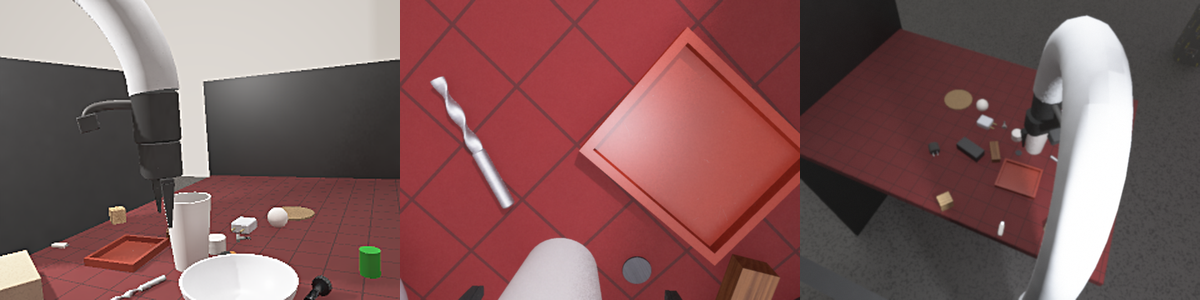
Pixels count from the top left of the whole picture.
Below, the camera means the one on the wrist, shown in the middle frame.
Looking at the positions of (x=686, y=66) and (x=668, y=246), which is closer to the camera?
(x=686, y=66)

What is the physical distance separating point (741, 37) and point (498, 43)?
15.0cm

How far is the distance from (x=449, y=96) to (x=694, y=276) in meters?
0.20

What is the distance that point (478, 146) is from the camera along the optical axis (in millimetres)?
218

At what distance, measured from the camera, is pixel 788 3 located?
20.5 cm

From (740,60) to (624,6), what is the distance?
3.10 inches

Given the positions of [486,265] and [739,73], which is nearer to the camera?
[739,73]

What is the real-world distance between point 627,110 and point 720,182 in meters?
0.08

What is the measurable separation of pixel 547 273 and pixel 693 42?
15.3cm

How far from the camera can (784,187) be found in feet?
0.70

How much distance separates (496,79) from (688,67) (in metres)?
0.12

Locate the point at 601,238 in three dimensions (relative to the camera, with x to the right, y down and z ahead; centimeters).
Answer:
(0.1, 6.1, 23.6)

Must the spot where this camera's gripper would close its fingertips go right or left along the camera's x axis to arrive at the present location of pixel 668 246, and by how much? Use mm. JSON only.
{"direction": "right", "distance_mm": 59}

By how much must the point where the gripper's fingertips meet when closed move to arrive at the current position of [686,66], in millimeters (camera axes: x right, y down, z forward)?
(65, -118, 49)

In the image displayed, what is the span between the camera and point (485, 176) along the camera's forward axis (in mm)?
220

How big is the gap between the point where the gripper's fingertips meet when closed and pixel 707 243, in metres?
0.11

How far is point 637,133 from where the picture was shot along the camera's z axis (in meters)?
0.22

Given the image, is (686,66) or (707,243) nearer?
(686,66)

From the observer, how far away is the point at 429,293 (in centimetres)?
24.6

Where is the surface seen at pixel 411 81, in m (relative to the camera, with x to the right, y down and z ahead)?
(-0.120, -0.043, 0.217)

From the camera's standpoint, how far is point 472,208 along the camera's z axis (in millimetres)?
233

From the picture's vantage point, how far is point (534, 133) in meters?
0.22

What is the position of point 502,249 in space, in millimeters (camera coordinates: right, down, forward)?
(-68, 70, 238)

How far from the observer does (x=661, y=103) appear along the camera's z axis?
21.5 centimetres
